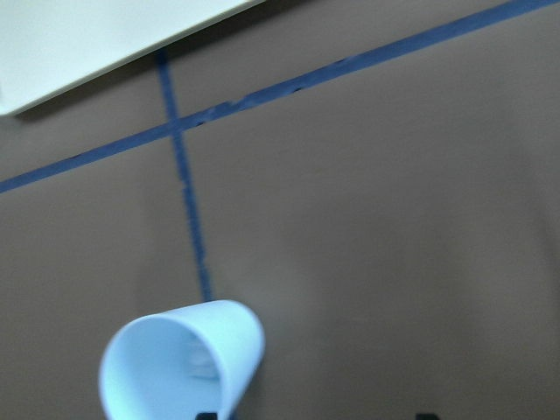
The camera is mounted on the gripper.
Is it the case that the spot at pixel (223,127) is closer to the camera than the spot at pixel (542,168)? No
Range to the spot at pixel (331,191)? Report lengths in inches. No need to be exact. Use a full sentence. The picture puts the spot at pixel (331,191) at a depth of 11 inches.
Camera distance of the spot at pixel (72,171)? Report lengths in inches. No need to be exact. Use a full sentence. The picture puts the spot at pixel (72,171) at a depth of 13 inches.
